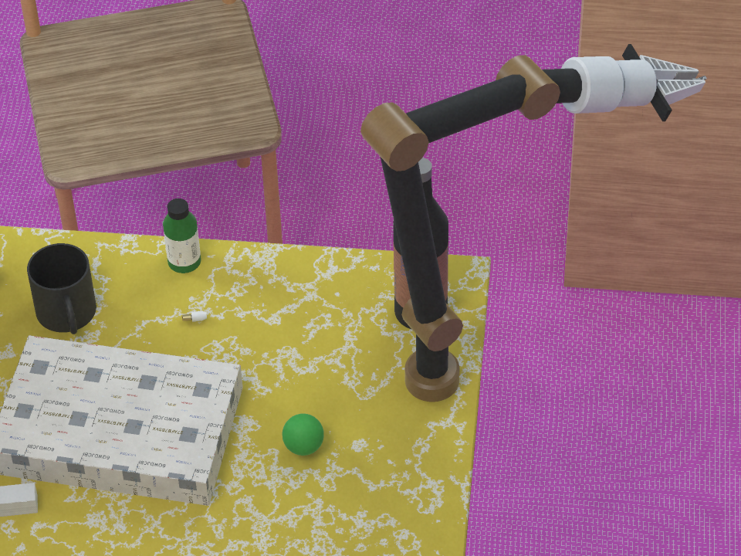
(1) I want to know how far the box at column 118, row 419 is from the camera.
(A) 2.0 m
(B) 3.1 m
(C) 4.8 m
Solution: B
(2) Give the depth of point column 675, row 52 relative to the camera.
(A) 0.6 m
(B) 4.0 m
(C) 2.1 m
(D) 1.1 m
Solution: B
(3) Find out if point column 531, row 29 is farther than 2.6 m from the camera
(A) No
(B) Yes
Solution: B
